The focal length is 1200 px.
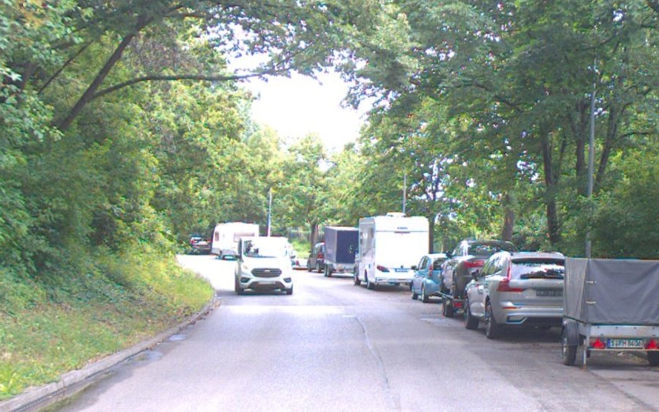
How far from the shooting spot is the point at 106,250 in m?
29.1

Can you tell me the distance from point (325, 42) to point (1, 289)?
8314mm

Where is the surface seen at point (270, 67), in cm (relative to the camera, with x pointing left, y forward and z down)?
(146, 3079, -331)

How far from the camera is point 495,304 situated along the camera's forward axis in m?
22.7

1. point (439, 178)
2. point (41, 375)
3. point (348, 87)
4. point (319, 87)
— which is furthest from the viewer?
point (439, 178)

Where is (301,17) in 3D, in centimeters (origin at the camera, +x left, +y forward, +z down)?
(54, 2420, -357)

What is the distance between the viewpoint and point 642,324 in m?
16.9

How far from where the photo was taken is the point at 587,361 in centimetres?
1691

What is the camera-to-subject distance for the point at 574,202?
27.6m

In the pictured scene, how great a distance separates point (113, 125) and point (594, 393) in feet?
68.3

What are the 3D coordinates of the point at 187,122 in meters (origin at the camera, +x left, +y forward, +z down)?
(4.54, 39.98, -2.57)

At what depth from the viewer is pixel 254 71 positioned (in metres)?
30.8

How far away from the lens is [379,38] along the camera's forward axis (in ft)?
71.9

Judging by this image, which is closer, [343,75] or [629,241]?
[629,241]

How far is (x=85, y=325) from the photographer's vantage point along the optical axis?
19786 mm

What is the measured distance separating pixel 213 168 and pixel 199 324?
14.8m

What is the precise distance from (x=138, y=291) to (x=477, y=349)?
10917 mm

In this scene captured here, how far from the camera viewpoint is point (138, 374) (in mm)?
16117

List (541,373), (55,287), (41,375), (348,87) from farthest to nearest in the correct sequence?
(348,87) > (55,287) > (541,373) > (41,375)

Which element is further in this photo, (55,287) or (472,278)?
(472,278)

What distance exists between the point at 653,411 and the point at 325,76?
18.1 metres

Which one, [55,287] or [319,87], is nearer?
[55,287]

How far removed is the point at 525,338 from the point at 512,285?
1.29 metres
